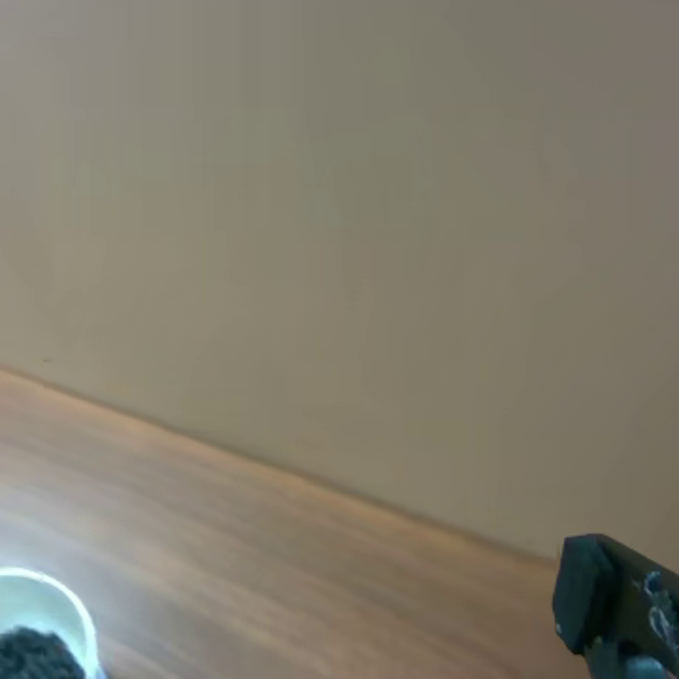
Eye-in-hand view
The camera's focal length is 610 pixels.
left/right distance from the fingertips to the bowl located at (40, 604)
I need it in inches.
7.1 left
